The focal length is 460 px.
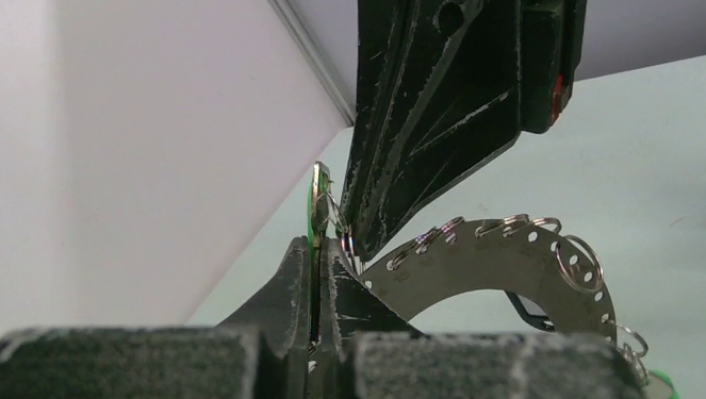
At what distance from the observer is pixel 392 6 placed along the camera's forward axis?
14.2cm

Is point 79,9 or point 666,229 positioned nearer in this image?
point 666,229

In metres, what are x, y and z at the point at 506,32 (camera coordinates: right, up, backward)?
(0.048, 0.053, -0.147)

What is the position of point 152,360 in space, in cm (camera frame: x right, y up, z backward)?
(-1.5, -1.2, -3.3)

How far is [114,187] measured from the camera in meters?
0.663

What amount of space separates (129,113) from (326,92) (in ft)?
1.420

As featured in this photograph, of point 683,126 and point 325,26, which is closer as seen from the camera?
point 683,126

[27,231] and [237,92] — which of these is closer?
[27,231]

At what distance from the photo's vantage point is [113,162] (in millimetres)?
664

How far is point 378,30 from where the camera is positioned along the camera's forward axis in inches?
5.78

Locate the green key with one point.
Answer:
(314, 206)

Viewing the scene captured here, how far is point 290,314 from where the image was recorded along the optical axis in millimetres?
85

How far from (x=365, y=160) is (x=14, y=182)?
615mm

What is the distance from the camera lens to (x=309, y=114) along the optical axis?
0.954m

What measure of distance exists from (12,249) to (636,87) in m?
0.832

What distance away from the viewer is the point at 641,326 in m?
0.378

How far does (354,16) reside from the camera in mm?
856

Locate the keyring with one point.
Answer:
[498, 266]
